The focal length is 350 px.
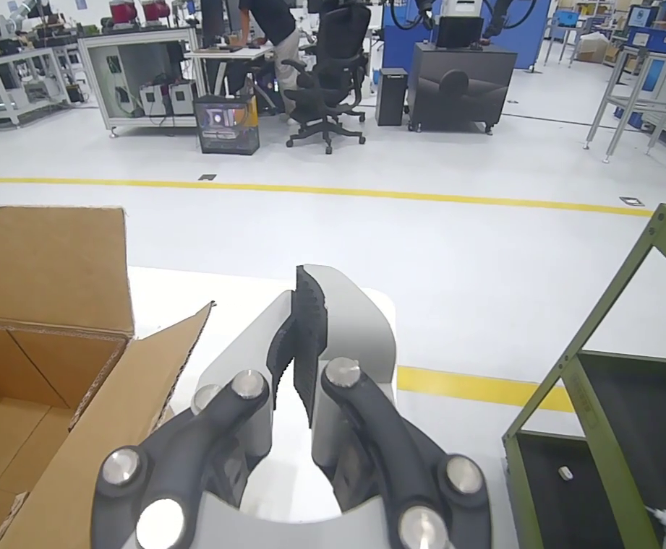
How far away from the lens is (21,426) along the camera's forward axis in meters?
0.383

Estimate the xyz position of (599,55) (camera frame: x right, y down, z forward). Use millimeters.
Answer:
(4148, -3414, 5576)

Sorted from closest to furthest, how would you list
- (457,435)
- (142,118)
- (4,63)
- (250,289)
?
1. (250,289)
2. (457,435)
3. (142,118)
4. (4,63)

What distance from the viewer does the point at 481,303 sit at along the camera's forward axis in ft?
4.916

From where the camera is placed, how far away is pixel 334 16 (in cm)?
241.1

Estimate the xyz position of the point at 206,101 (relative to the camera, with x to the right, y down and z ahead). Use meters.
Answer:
(-0.991, -1.331, 2.644)

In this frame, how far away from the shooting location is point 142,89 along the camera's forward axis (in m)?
2.963

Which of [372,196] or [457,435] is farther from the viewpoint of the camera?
[372,196]

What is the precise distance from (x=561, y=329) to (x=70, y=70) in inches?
226.63

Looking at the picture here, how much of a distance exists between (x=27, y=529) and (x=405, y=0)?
3.955m

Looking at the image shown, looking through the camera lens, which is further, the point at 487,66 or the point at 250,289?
the point at 487,66

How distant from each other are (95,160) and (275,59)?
1.723 meters

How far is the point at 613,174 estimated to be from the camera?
2641mm

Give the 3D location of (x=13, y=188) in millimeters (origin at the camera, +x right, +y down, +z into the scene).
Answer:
(-2409, -654, 2354)

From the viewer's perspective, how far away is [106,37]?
9.150 feet

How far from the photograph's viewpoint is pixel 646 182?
256.6 cm

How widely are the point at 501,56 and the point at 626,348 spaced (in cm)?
262.2

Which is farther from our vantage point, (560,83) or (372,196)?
(560,83)

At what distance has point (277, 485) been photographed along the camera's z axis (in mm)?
357

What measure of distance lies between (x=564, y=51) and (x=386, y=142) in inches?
198.89

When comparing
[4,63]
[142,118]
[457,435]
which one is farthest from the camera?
[4,63]

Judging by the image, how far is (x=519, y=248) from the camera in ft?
5.988

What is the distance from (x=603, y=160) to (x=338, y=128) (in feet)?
6.975
